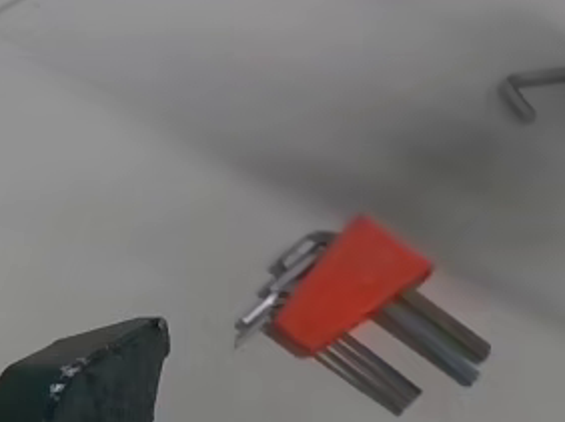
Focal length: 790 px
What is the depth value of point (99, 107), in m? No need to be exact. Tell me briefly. Point (99, 107) sits about 0.28 metres away.
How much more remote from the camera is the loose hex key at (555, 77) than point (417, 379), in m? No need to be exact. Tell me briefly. 0.11 metres.
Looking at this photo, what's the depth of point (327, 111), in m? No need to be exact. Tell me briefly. It's about 0.29 metres away.
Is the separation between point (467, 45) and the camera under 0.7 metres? yes
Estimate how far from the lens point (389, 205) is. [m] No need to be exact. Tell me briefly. The depth is 0.25 metres.
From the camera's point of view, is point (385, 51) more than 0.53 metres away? no
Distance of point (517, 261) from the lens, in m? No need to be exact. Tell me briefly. It's roughly 0.24 metres from the lens.
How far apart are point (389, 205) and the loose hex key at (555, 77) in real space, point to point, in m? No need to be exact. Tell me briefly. That's roughly 0.11 metres.
